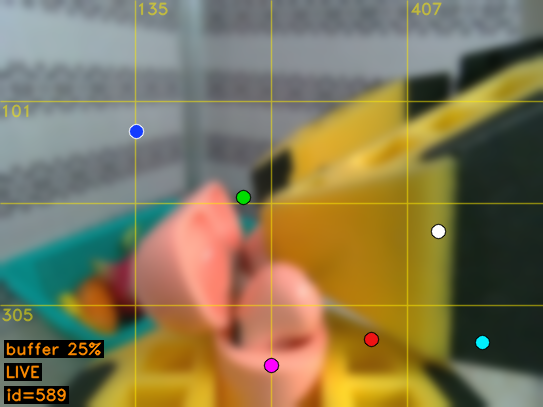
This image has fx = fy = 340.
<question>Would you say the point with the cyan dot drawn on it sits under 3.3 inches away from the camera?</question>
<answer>Yes</answer>
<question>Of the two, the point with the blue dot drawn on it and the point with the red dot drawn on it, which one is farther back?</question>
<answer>Of the point with the blue dot drawn on it and the point with the red dot drawn on it, the more distant from the viewpoint is the point with the blue dot drawn on it.</answer>
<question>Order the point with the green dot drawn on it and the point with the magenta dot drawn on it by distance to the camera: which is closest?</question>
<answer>Looking at the point with the green dot drawn on it and the point with the magenta dot drawn on it, the camera sits closer to the point with the magenta dot drawn on it.</answer>
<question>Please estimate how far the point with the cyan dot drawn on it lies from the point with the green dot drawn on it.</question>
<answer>The distance from the point with the cyan dot drawn on it to the point with the green dot drawn on it is 28.7 inches.</answer>
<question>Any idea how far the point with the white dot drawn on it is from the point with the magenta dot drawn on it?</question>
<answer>Between the point with the white dot drawn on it and the point with the magenta dot drawn on it, the distance is 1.3 inches.</answer>
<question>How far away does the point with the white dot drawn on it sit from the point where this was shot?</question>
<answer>Relative to the camera, the point with the white dot drawn on it sits at a depth of 1.9 inches.</answer>
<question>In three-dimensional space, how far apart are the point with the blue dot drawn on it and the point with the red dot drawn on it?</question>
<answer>Measured in 3D, the distance from the point with the blue dot drawn on it to the point with the red dot drawn on it is 25.7 inches.</answer>
